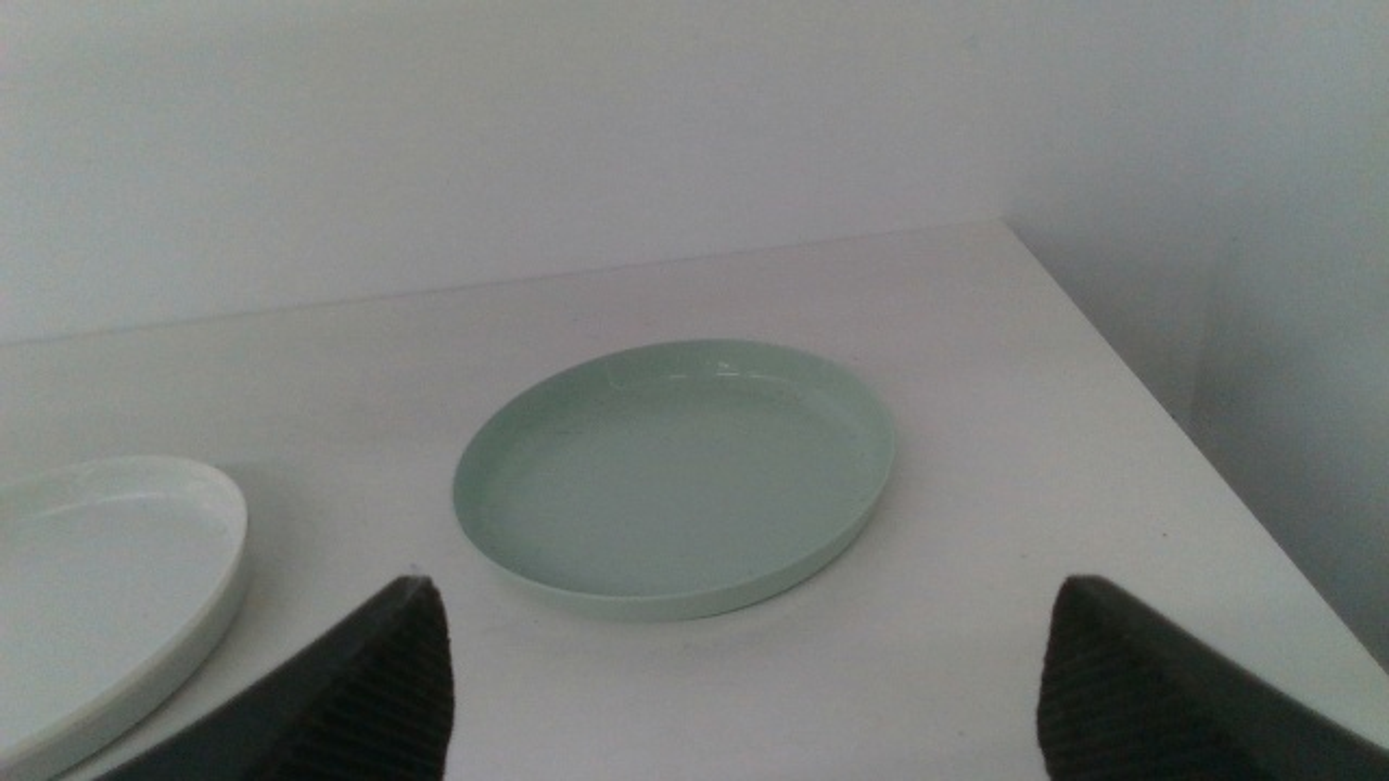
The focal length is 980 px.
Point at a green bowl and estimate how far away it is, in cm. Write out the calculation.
Position in the image: (678, 471)
Endpoints: (454, 480), (888, 480)
Span in the image = 888 - 454 = 434 px
Actual span ≈ 17.9 cm
Depth = focal length · actual span / span in the image = 980 · 17.9 / 434 = 40.4 cm
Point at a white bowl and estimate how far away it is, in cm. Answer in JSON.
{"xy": [98, 575], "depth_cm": 40.4}
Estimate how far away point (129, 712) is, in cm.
33.3
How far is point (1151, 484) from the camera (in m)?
0.40
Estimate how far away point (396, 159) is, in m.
0.60
